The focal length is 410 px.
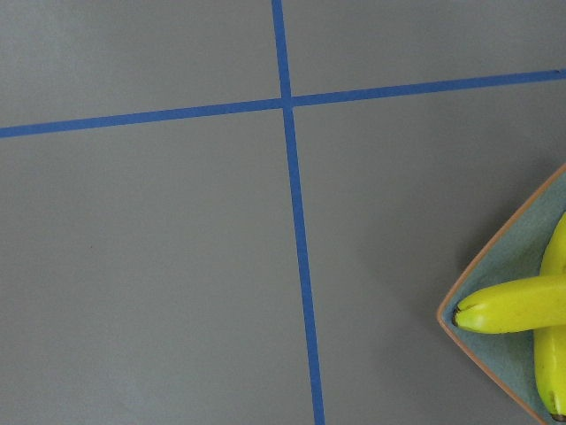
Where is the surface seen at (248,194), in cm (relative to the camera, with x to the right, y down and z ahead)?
(-3.5, -2.0, 40.8)

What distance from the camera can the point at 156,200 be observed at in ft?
1.340

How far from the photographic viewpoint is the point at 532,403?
0.347 meters

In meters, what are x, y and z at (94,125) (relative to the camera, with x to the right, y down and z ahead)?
(-0.188, -0.089, 0.409)

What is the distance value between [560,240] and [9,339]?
0.525 metres

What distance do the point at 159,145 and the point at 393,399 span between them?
0.342 metres

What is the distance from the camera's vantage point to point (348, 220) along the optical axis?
40.7 centimetres

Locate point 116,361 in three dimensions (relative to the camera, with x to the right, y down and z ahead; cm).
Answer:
(-16.6, 14.7, 40.9)

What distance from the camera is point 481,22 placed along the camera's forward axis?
1.332 ft

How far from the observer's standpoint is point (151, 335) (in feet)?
1.339

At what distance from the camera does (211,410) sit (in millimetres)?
407

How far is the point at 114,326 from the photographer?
1.341 ft

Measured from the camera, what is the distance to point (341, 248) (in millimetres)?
406

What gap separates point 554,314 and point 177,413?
34.8cm

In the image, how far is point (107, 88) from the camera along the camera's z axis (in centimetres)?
40.9

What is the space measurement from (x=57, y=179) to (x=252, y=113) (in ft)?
0.673

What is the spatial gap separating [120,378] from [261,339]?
0.478 ft

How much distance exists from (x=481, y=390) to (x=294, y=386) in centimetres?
18.5
